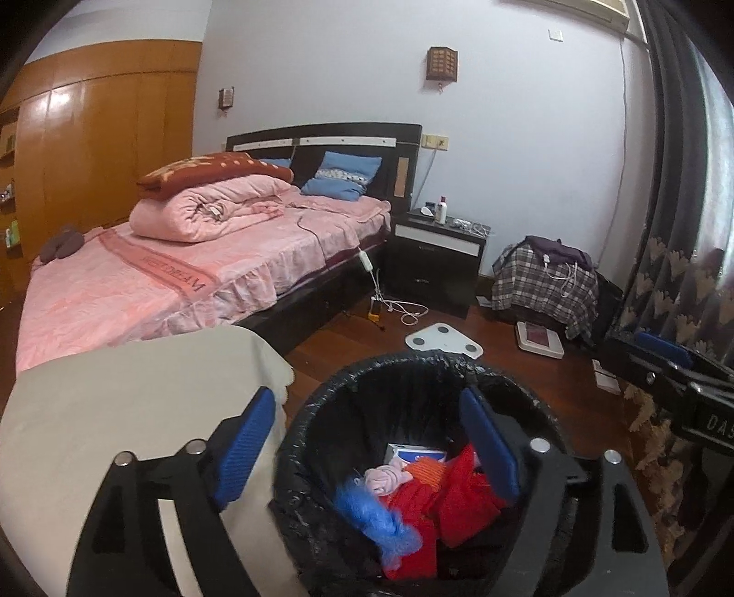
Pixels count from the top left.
camera-to-dark nightstand @ (436, 261) distance (cm): 141.5
d(the white-and-blue box @ (415, 454), the white scale @ (442, 340)) (cm): 93.8
the blue bag @ (376, 519) z-depth (cm): 23.0
lens-to-white-and-blue box @ (415, 454) distance (cm): 39.1
the bin @ (320, 413) z distance from camera (cm): 28.9
Euclidean the dark nightstand @ (436, 261)–the red cloth @ (458, 505) (cm): 127.8
